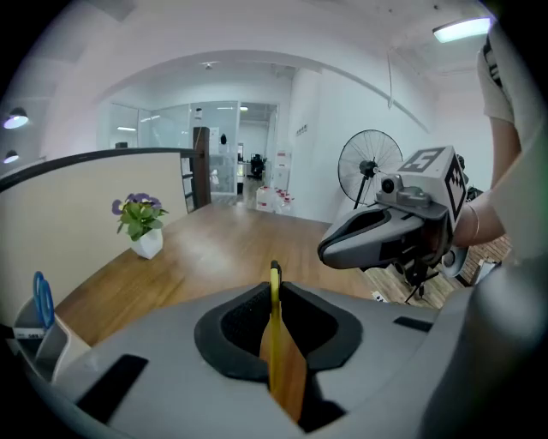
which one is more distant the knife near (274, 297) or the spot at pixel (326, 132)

The spot at pixel (326, 132)

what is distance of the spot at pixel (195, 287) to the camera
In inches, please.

7.8in

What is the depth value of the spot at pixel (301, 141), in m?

1.690m

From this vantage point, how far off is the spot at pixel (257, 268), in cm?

26.2cm

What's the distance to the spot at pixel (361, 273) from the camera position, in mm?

260mm

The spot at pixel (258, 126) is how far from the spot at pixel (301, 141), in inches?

106.9in

